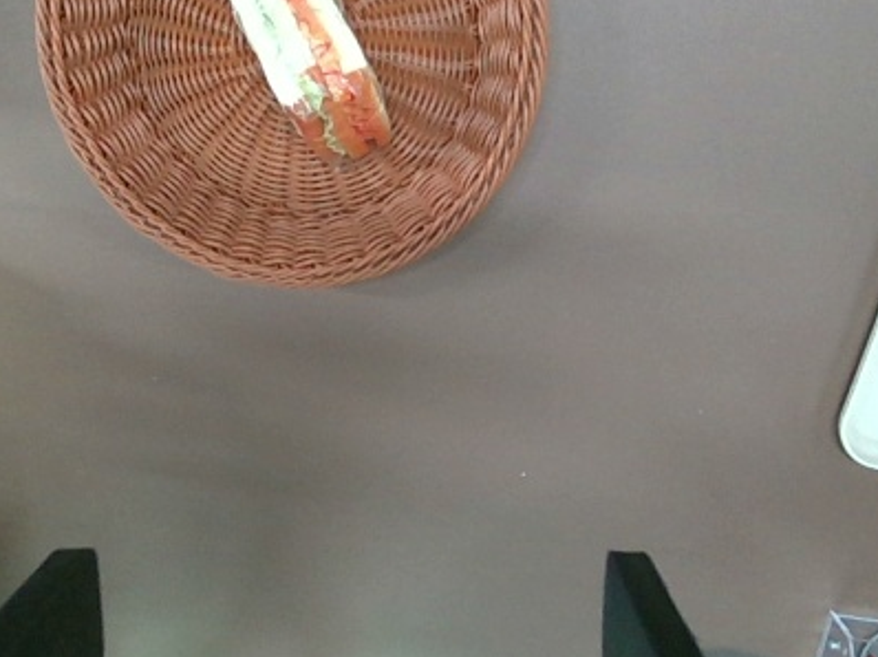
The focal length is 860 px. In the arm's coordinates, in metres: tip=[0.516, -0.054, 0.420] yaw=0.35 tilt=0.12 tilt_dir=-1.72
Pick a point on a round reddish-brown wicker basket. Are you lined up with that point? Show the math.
Round reddish-brown wicker basket: pixel (133, 170)
Where the gripper would land: (434, 209)
Error right in the image ≈ -0.188 m
Error up in the image ≈ 0.024 m
Image right, in the arm's axes = (cos(yaw), sin(yaw)) = (cos(0.35), sin(0.35)) = (0.939, 0.343)
Image up, in the arm's axes = (-sin(yaw), cos(yaw)) = (-0.343, 0.939)
Move = error right × image right + error up × image up = -0.188 × (0.939, 0.343) + 0.024 × (-0.343, 0.939) = (-0.185, -0.042) m
Goal = tip + move = (0.516, -0.054) + (-0.185, -0.042) = (0.331, -0.096) m
Length of the move = √((-0.185)² + (-0.042)²) = 0.190 m
Lined up (within 0.02 m)? 0.190 ≥ 0.02, so no
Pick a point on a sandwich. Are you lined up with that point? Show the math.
Sandwich: pixel (303, 34)
Where the gripper would land: (434, 209)
Error right in the image ≈ -0.064 m
Error up in the image ≈ 0.103 m
Image right, in the arm's axes = (cos(yaw), sin(yaw)) = (cos(0.35), sin(0.35)) = (0.939, 0.343)
Image up, in the arm's axes = (-sin(yaw), cos(yaw)) = (-0.343, 0.939)
Move = error right × image right + error up × image up = -0.064 × (0.939, 0.343) + 0.103 × (-0.343, 0.939) = (-0.095, 0.075) m
Goal = tip + move = (0.516, -0.054) + (-0.095, 0.075) = (0.421, 0.021) m
Length of the move = √((-0.095)² + 0.075²) = 0.121 m
Lined up (within 0.02 m)? 0.121 ≥ 0.02, so no
